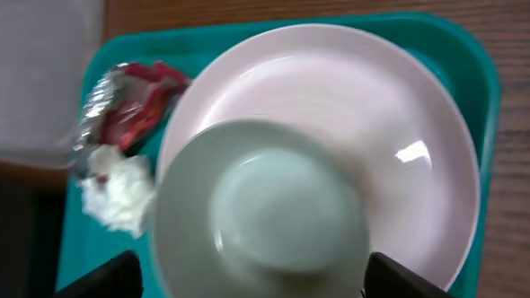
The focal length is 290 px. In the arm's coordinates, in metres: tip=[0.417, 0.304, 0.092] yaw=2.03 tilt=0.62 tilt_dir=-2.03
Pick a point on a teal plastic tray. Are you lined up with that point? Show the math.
Teal plastic tray: pixel (443, 45)
Going straight down, the gripper lands at: (311, 225)
Gap right in the image: about 0.070 m
Gap up in the image: about 0.099 m
Image right, in the arm's axes = (cos(yaw), sin(yaw)) = (cos(2.03), sin(2.03)) = (-0.443, 0.896)
Image up, in the arm's axes = (-sin(yaw), cos(yaw)) = (-0.896, -0.443)
Move = gap right * image right + gap up * image up = 0.070 * (-0.443, 0.896) + 0.099 * (-0.896, -0.443) = (-0.120, 0.019) m
Target = tip + move = (0.417, 0.304) + (-0.120, 0.019) = (0.297, 0.323) m
Distance to move = sqrt((-0.120)^2 + 0.019^2) = 0.121 m
Lined up (within 0.02 m)? 0.121 >= 0.02, so no
